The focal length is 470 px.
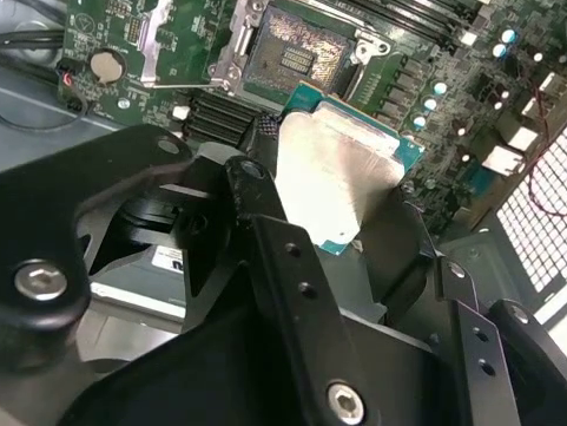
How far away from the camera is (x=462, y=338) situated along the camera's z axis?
0.09 metres

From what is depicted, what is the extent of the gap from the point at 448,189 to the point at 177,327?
226 mm

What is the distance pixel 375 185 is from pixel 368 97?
0.583ft

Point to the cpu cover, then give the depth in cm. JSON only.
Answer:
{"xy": [190, 31], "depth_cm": 29.0}

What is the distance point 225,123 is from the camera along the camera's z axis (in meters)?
0.33

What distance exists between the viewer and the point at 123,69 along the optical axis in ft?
1.00

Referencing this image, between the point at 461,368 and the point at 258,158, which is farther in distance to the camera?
the point at 258,158

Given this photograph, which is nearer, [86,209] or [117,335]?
[86,209]

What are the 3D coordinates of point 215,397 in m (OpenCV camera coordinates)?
(-0.009, 0.025, 0.064)

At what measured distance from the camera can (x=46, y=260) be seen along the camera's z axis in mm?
64

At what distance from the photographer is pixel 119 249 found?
0.10 meters

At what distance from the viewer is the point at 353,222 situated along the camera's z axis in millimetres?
153

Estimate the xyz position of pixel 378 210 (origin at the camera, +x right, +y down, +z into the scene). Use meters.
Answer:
(0.031, -0.001, 0.151)

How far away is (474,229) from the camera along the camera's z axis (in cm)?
33.2

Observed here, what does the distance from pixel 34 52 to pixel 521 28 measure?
1.046 feet

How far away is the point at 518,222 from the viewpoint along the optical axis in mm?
294

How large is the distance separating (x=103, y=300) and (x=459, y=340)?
179 mm

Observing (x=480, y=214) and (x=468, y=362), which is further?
(x=480, y=214)
